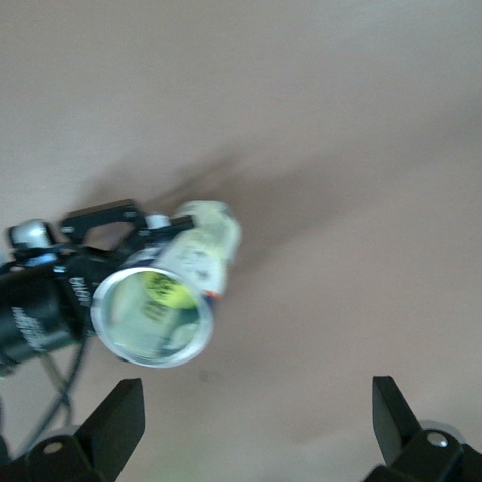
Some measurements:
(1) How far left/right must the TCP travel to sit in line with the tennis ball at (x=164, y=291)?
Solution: Around 8.4 centimeters left.
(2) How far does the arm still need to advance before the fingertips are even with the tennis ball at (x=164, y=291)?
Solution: Something like 15.3 centimeters.
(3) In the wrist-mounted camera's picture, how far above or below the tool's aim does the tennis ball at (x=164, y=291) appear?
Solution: That's 0.2 centimeters up, gripper frame.
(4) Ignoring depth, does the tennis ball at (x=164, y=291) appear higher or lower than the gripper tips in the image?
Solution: The tennis ball at (x=164, y=291) is higher in the image.
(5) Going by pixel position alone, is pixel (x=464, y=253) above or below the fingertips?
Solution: In the frame, pixel (x=464, y=253) is above the fingertips.
